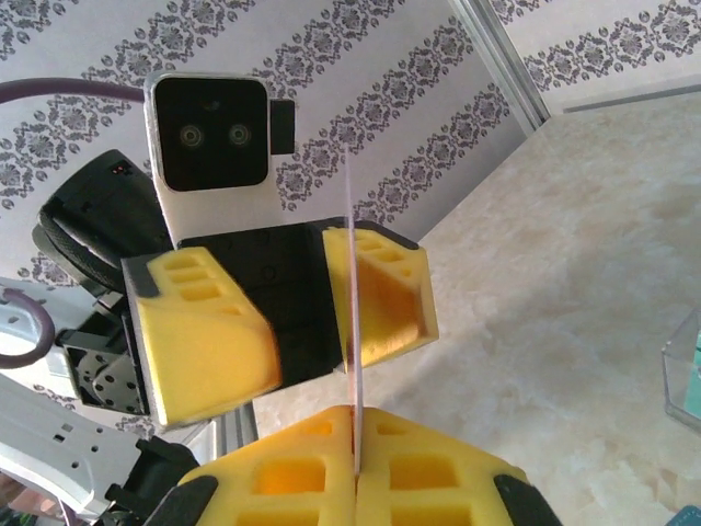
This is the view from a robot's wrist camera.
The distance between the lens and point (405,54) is 72.4 cm.
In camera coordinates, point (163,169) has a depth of 16.0 cm.
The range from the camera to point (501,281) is 50.1 cm.
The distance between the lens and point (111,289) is 24.7 cm.
